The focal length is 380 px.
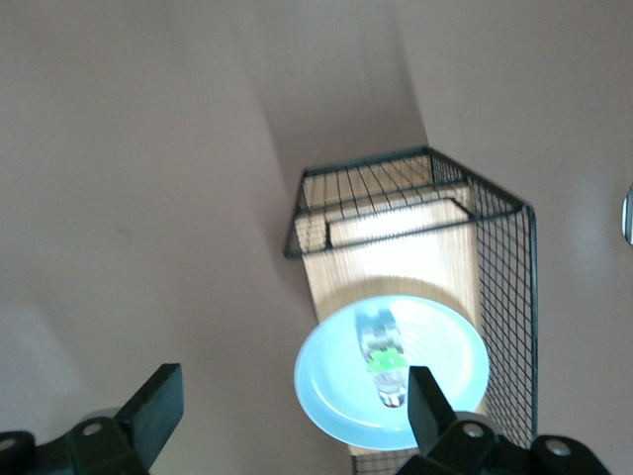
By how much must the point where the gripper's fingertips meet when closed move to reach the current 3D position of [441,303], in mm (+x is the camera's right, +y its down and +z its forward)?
(126, -4, 198)

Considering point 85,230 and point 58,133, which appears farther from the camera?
point 85,230

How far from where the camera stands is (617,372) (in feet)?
1.888

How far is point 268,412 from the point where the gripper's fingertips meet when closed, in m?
0.498

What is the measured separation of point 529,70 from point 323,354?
38.4 cm

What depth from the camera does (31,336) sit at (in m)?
0.566

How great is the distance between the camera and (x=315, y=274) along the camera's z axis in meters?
0.351

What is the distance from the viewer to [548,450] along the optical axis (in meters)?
0.094

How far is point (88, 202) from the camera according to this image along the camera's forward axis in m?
0.489

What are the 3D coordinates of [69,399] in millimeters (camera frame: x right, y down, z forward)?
(-400, 252, 608)

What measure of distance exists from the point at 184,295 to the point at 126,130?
0.746 ft

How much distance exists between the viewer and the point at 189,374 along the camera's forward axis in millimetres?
586

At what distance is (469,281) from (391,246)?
0.083m

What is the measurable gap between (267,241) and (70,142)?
0.876 feet

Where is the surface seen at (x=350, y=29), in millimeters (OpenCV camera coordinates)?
(34, -231, 413)

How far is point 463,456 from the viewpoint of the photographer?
9.3cm

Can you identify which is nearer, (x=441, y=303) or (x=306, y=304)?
(x=441, y=303)

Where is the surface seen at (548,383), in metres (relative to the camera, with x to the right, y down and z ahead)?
(0.352, 0.218, 0.584)

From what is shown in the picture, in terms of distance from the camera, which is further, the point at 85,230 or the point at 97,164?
the point at 85,230

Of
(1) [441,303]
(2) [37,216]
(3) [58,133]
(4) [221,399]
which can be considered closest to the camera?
(1) [441,303]

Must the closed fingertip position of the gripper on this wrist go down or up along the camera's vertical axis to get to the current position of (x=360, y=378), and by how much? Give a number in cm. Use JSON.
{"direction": "down", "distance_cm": 7.8}

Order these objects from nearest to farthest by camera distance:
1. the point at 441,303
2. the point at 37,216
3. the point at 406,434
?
the point at 441,303
the point at 406,434
the point at 37,216

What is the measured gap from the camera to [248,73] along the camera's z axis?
43.2 cm

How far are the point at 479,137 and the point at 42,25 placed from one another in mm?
507

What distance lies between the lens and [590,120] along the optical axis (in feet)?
1.456

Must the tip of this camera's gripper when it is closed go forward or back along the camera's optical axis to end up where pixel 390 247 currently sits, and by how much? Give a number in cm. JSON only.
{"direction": "forward", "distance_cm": 17.8}

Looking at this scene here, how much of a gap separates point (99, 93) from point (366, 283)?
376mm
